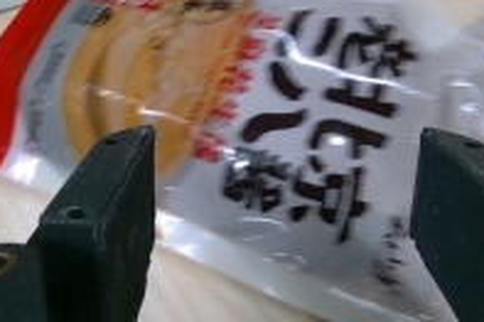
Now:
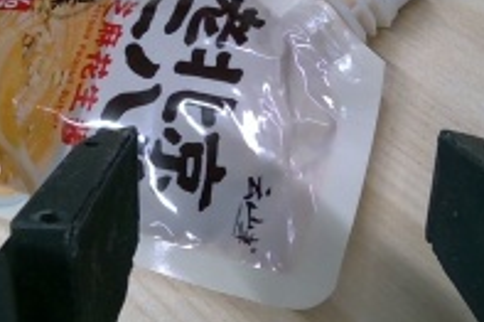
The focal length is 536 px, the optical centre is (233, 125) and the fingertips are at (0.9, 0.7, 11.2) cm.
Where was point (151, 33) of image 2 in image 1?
[297, 53]
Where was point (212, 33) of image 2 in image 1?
[365, 61]
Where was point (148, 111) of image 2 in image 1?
[291, 135]
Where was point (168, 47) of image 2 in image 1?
[317, 71]
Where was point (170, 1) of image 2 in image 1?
[315, 21]
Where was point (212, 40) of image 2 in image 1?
[366, 69]
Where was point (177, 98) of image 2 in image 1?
[325, 125]
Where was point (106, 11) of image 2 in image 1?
[246, 22]
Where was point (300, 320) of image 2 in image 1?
out of view
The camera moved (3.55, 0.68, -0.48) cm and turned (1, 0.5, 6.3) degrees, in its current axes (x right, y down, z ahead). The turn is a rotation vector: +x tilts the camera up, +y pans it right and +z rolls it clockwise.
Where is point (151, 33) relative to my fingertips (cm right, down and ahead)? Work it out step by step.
Same point in image 1: (297, 53)
Lens distortion: small
Without the rotation = (297, 53) rotated by (-1, -0.5, -6.3) degrees = (284, 56)
Shift in x = 284 - 151 = 133 px
Pixels from centre = 284 - 233 = 51 px
Depth = (focal length * move right - pixels from centre * move ahead) / shift = (536 * 3.55 - 51 * (-0.48)) / 133 = (1902.8 - (-24.48)) / 133 = 1927.28 / 133 = 14.5 cm
Right of the camera = (x - centre x) * depth / focal length = (151 - 233) * 14.5 / 536 = -2.2 cm
Down from the camera = (y - centre y) * depth / focal length = (33 - 125) * 14.5 / 536 = -2.5 cm
From the fingertips = (right, down, depth) - fingertips = (-2.2, -2.5, 14.5) - (0.9, 0.7, 11.2) = (-3.1, -3.2, 3.3) cm
Between the fingers? no
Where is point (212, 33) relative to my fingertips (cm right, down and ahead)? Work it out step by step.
Same point in image 1: (365, 61)
Lens distortion: small
Without the rotation = (365, 61) rotated by (-1, -0.5, -6.3) degrees = (353, 57)
Shift in x = 353 - 212 = 141 px
Pixels from centre = 353 - 233 = 120 px
Depth = (focal length * move right - pixels from centre * move ahead) / shift = (536 * 3.55 - 120 * (-0.48)) / 141 = (1902.8 - (-57.6)) / 141 = 1960.4 / 141 = 13.9 cm
Right of the camera = (x - centre x) * depth / focal length = (212 - 233) * 13.9 / 536 = -0.5 cm
Down from the camera = (y - centre y) * depth / focal length = (33 - 125) * 13.9 / 536 = -2.4 cm
From the fingertips = (right, down, depth) - fingertips = (-0.5, -2.4, 13.9) - (0.9, 0.7, 11.2) = (-1.4, -3.1, 2.7) cm
Between the fingers? no
